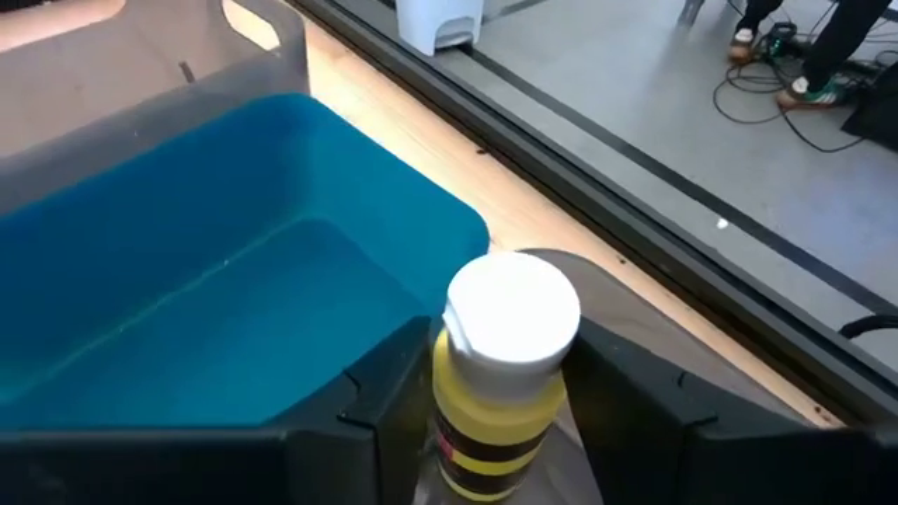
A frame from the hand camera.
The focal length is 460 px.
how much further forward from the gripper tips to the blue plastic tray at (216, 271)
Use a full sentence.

The fingertips would draw even with the blue plastic tray at (216, 271) after a forward move of 10.5 centimetres.

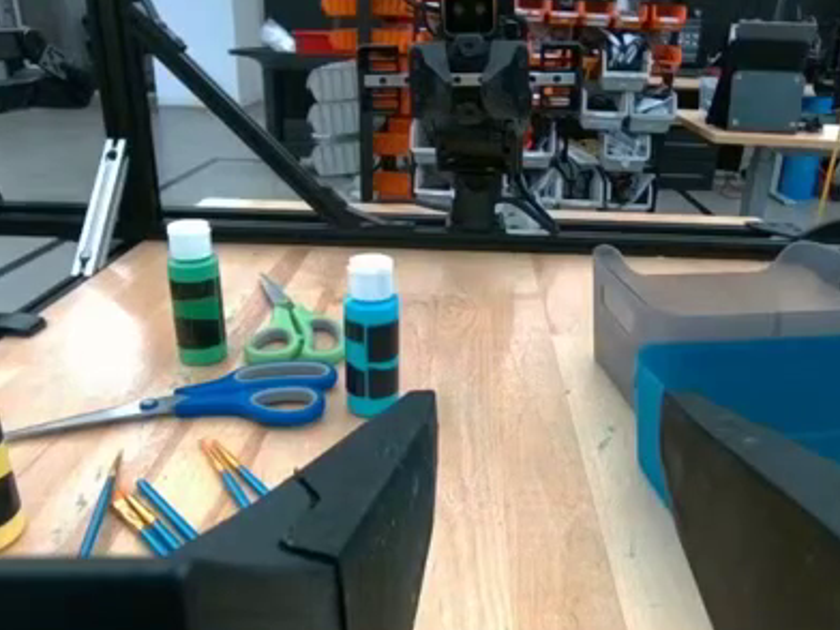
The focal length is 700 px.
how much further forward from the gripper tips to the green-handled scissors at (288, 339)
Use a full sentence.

The fingertips would draw even with the green-handled scissors at (288, 339) after a forward move of 38.7 centimetres.

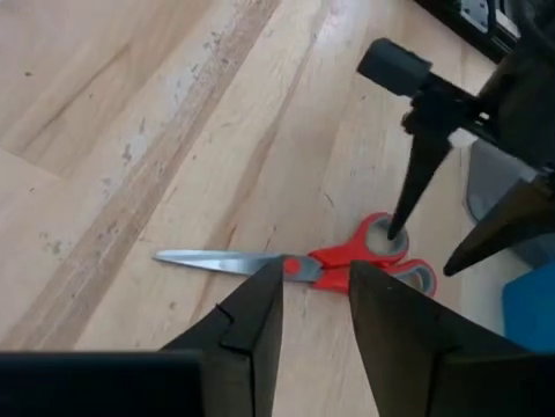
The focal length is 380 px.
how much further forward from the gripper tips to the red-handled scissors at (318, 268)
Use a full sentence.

The fingertips would draw even with the red-handled scissors at (318, 268) after a forward move of 11.7 centimetres.

